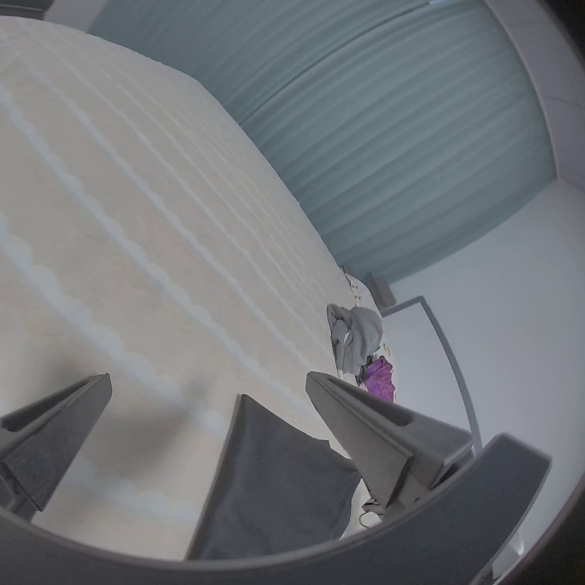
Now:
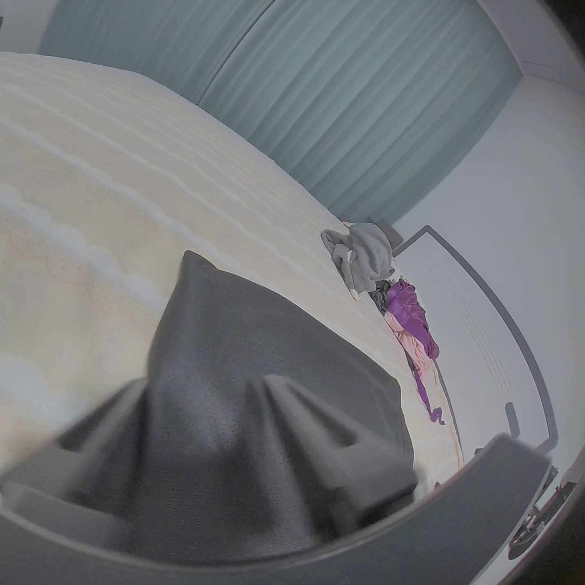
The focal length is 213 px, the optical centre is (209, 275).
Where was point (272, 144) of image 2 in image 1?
[301, 182]
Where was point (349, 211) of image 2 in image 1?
[353, 261]
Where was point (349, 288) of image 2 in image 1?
[338, 368]
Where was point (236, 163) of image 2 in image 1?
[274, 227]
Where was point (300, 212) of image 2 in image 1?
[315, 281]
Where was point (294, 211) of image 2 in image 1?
[311, 282]
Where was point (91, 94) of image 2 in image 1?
[158, 129]
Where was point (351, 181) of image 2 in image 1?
[364, 236]
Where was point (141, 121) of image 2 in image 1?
[204, 179]
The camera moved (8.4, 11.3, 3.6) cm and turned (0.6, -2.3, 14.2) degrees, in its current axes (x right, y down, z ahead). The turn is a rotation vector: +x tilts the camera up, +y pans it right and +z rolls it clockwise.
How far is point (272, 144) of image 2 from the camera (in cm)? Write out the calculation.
In image 1: (301, 182)
Lens distortion: too large to triangulate
Estimated depth ~ 126.6 cm
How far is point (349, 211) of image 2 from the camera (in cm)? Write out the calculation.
In image 1: (353, 261)
Lens distortion: too large to triangulate
Estimated depth ~ 143.1 cm
